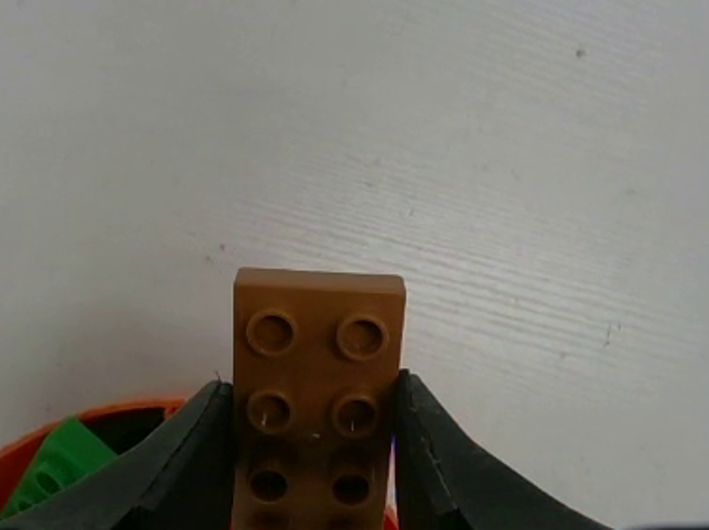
(1) How far away does the spot at pixel [249, 459] sit from the point where this was shot (cm)?
Solution: The image puts the spot at pixel [249, 459] at a depth of 14.3 centimeters.
(2) Tell me if the spot at pixel [324, 104] is nearer to the camera than 10 centimeters.
Solution: no
(3) Range to the spot at pixel [548, 10] (cm)?
Solution: The depth of the spot at pixel [548, 10] is 30.8 centimeters.
(4) Could you tell me how far apart the spot at pixel [61, 134] and the spot at pixel [324, 104] really are (cm)?
Solution: Measured point to point, the spot at pixel [61, 134] and the spot at pixel [324, 104] are 10.3 centimeters apart.
(5) Is the spot at pixel [499, 500] at a shallower depth than the spot at pixel [87, 153]?
Solution: yes
(6) Give me the range from the camera to the spot at pixel [202, 119]. (Unit: cm)
Solution: In camera coordinates, the spot at pixel [202, 119] has a depth of 29.2 centimeters.
